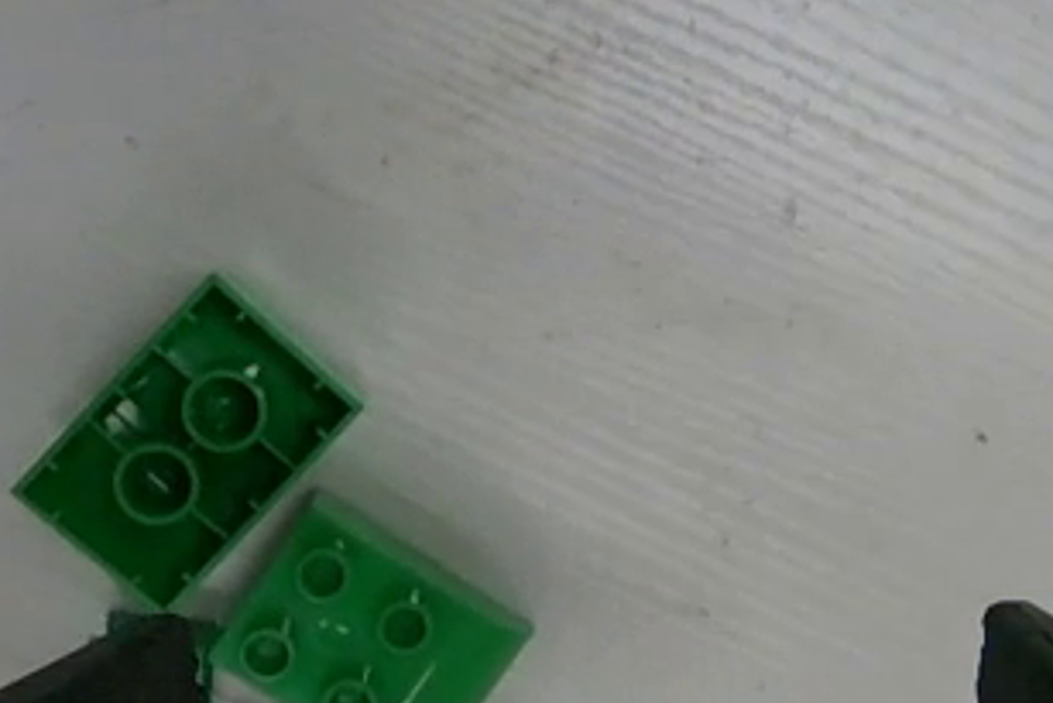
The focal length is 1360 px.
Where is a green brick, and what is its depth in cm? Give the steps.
Position in the image: (221, 416)
Endpoints: (93, 554), (286, 340)
Size in pixels = sqrt((286 - 93)^2 + (554 - 340)^2) = 288 px
True size: about 4.6 cm
Distance = focal length * true size / size in pixels = 1360 * 4.6 / 288 = 21.7 cm
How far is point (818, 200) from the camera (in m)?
0.247
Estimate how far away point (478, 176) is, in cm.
23.6
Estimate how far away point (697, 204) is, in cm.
24.4
